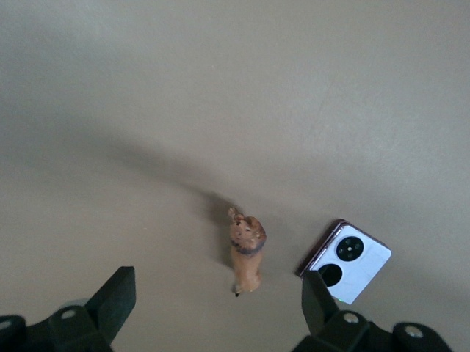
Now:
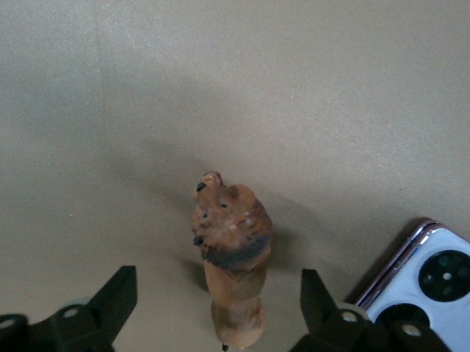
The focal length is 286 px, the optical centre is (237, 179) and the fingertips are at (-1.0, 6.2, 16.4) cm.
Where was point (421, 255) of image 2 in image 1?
[337, 239]
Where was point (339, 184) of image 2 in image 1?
[296, 206]
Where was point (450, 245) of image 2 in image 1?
[351, 233]
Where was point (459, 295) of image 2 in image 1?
[355, 257]
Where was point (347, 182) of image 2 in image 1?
[300, 205]
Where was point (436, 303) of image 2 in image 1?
[345, 262]
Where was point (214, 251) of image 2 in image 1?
[245, 249]
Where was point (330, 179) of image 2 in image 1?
[291, 204]
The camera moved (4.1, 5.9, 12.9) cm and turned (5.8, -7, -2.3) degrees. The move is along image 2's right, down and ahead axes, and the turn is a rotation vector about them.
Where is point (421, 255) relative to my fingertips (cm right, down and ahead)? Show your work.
In image 1: (337, 239)
Lens distortion: small
With the camera's turn undone = (337, 239) rotated by (-5.8, 7, 2.3) degrees = (378, 279)
Disparity in x = 378 − 421 = -43 px
Pixels from centre = 378 − 237 = 141 px
Depth = (focal length × move right − pixels from centre × move ahead) ÷ disparity = (286 × 4.1 − 141 × 12.9) ÷ (-43) = (1172.6 − 1818.9) ÷ (-43) = -646.3 ÷ (-43) = 15.0 cm
Right of the camera ≈ 9.8 cm
Down from the camera ≈ 4.1 cm
From the fingertips = (right, down, depth) − fingertips = (9.8, 4.1, 15.0) − (-1.0, 6.2, 16.4) = (10.8, -2.1, -1.4) cm
Between the fingers? no
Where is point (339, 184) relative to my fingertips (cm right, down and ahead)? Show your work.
In image 1: (296, 206)
Lens distortion: small
With the camera's turn undone = (296, 206) rotated by (-5.8, 7, 2.3) degrees = (333, 240)
Disparity in y = 240 − 184 = 56 px
Pixels from centre = 240 − 179 = 61 px
Depth = (focal length × move down − pixels from centre × move ahead) ÷ disparity = (286 × 5.9 − 61 × 12.9) ÷ 56 = (1687.4 − 786.9) ÷ 56 = 900.5 ÷ 56 = 16.1 cm
Right of the camera = (x − centre x) × depth ÷ focal length = (339 − 237) × 16.1 ÷ 286 = 5.7 cm
Down from the camera = (y − centre y) × depth ÷ focal length = (184 − 179) × 16.1 ÷ 286 = 0.3 cm
From the fingertips = (right, down, depth) − fingertips = (5.7, 0.3, 16.1) − (-1.0, 6.2, 16.4) = (6.7, -5.9, -0.3) cm
Between the fingers? no
